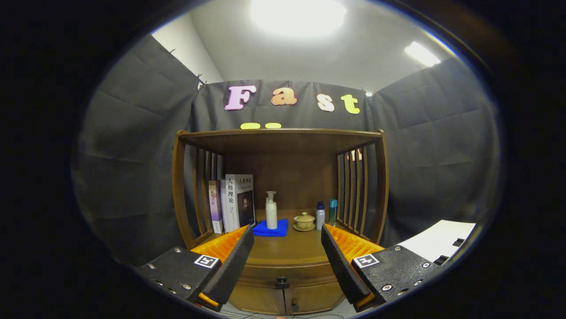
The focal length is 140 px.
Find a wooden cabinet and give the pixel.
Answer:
(283, 145)

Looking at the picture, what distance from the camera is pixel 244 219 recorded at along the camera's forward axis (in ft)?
1.55

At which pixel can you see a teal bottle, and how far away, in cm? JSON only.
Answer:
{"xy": [332, 210], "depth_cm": 54.7}

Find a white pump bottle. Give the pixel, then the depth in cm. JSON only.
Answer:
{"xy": [271, 210], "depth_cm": 51.9}

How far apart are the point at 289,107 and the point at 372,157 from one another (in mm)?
863

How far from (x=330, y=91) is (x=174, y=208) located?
1814mm

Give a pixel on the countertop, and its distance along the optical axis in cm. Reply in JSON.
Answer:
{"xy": [287, 249], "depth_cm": 37.7}

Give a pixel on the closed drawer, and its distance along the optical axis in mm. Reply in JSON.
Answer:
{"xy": [283, 273], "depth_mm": 266}

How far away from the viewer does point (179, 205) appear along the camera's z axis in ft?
0.90

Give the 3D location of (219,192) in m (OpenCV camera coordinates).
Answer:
(-0.240, 0.111, 0.470)

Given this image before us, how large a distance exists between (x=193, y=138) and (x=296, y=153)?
17.06 inches

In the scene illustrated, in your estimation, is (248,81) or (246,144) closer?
(246,144)

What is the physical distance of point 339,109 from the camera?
124.3cm

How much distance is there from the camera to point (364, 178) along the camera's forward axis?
41.0 cm

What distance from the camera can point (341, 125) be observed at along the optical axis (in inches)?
47.49

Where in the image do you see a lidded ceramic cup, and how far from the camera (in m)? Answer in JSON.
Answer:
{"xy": [304, 221], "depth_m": 0.502}

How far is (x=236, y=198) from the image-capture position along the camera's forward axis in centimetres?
43.4

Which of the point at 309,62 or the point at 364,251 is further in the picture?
the point at 309,62

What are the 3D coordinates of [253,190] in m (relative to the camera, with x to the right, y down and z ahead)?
(-0.149, 0.130, 0.629)

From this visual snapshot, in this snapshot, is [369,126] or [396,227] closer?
[396,227]

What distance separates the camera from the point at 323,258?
12.13 inches

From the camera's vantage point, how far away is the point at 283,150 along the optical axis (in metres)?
0.55

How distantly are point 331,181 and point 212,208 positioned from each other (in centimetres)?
52.3
